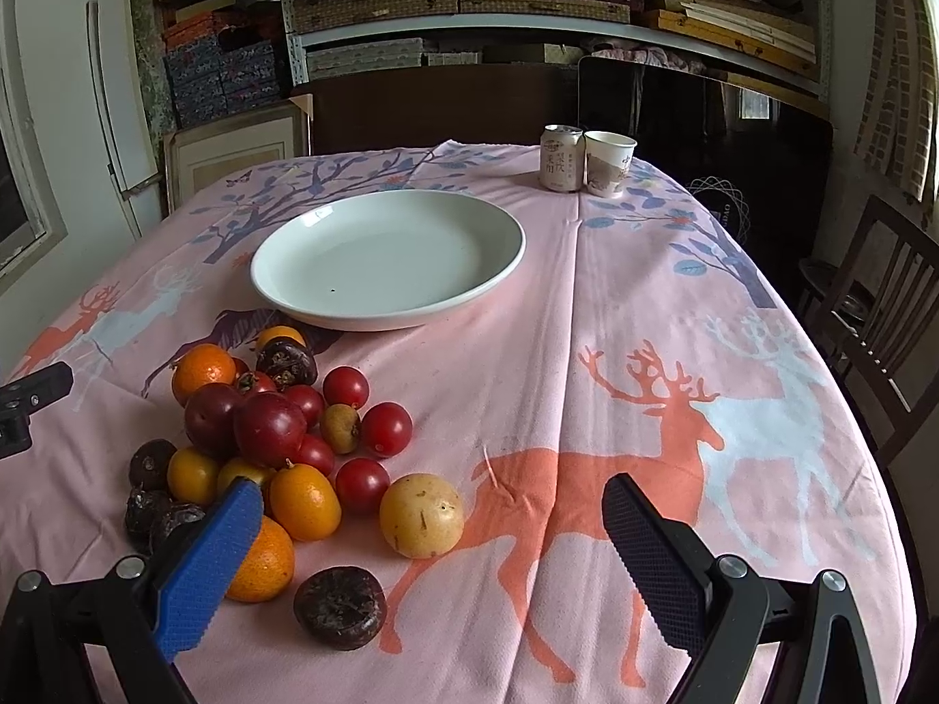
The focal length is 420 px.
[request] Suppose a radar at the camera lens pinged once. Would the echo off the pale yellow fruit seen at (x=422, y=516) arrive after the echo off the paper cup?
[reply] No
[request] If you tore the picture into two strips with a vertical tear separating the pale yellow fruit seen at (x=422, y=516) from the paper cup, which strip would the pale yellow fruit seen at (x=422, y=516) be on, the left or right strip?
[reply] Left
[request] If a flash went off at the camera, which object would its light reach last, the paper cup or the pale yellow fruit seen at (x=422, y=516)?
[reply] The paper cup
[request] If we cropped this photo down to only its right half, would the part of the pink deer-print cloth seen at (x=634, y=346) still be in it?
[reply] Yes
